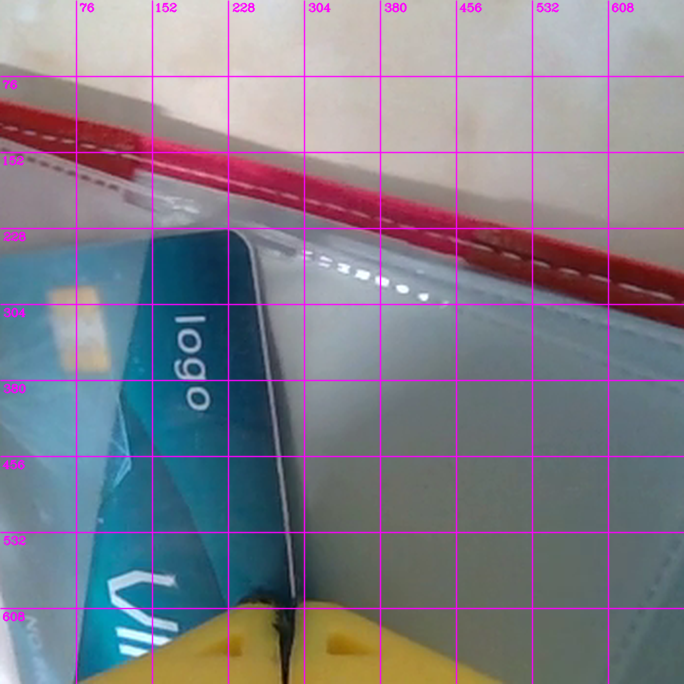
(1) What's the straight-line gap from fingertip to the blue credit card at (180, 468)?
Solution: Around 2.6 centimeters to the blue credit card at (180, 468).
